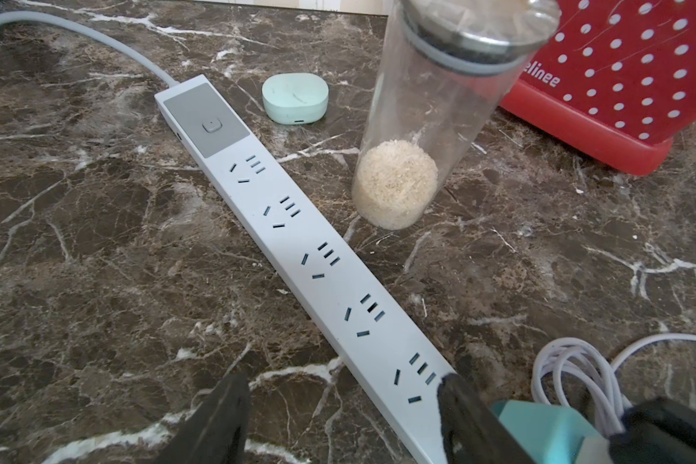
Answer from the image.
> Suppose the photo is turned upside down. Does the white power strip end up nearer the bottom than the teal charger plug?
Yes.
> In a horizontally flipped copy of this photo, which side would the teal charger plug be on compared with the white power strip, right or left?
Left.
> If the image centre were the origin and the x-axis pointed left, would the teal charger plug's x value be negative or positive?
Negative.
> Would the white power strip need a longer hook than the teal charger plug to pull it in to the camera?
Yes.
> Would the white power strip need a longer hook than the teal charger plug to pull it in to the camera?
Yes.
